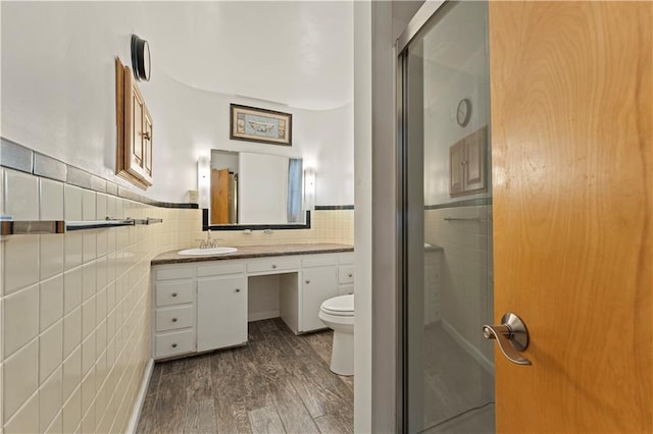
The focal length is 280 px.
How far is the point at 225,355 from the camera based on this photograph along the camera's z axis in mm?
2215

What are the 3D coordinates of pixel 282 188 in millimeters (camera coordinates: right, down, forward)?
(-486, -307, 3027)

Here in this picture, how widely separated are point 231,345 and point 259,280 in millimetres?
761

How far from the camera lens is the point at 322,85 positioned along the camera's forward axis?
8.34 ft

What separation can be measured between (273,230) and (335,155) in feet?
3.68

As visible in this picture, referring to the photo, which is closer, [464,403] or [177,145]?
[464,403]

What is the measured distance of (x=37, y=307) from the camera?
615 mm

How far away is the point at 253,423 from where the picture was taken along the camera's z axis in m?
1.50

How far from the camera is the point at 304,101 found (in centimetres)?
290

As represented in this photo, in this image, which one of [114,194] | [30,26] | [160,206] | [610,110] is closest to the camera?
[610,110]

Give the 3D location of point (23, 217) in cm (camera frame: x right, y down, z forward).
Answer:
(-62, 0, 57)

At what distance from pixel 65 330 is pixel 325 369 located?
1664 mm

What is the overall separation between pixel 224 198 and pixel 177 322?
1205mm

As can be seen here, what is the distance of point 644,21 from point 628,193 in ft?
0.79

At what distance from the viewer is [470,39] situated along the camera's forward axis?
0.86 meters

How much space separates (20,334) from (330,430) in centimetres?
142

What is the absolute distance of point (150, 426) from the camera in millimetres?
1481

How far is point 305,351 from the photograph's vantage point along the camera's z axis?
2.27 meters

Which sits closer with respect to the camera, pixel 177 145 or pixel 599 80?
pixel 599 80

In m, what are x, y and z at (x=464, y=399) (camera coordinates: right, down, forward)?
(0.46, 0.61, 0.92)

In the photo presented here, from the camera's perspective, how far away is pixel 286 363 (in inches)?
82.4

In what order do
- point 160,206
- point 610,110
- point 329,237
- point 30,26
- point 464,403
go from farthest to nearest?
point 329,237
point 160,206
point 464,403
point 30,26
point 610,110

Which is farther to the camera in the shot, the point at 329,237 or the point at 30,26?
the point at 329,237
